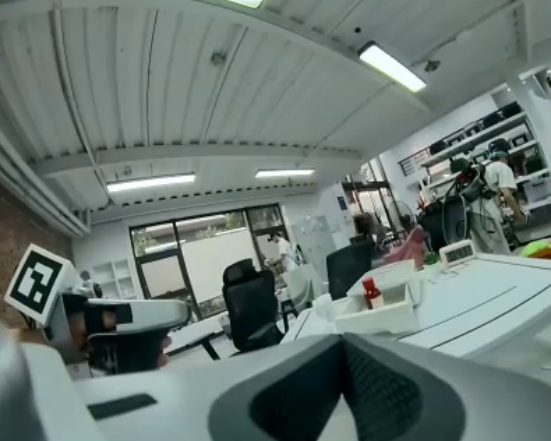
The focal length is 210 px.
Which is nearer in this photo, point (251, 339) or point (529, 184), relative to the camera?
point (251, 339)

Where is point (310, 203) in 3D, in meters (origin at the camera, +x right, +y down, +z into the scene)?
(0.815, -0.422, 4.997)

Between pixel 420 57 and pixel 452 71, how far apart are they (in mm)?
784

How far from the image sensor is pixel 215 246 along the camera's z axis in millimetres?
4608

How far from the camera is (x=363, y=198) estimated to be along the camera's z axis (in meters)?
4.667

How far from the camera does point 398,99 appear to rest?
2.616 m

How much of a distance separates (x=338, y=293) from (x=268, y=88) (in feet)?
7.401

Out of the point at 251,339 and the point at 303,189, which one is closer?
the point at 251,339

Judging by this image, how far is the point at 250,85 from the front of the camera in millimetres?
2148

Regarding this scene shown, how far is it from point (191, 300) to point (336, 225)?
359.5 centimetres

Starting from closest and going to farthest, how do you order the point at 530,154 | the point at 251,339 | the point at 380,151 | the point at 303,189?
the point at 251,339 < the point at 530,154 < the point at 380,151 < the point at 303,189

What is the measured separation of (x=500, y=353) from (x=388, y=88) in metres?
3.249

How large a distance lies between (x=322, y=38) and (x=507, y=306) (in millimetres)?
2270

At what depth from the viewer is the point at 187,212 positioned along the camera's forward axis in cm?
457.5

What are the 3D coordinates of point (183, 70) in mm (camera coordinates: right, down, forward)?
(-925, -1354, 1766)

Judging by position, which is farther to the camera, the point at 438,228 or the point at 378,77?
the point at 438,228

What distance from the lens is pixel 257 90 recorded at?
7.328 ft

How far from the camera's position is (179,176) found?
117.78 inches

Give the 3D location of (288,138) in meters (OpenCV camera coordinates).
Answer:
(0.163, -1.333, 3.381)

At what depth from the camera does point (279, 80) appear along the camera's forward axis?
2139 mm

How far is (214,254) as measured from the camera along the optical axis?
4.554 meters

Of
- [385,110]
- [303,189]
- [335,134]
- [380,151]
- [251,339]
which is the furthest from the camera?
[303,189]

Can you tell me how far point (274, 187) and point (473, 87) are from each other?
4460mm
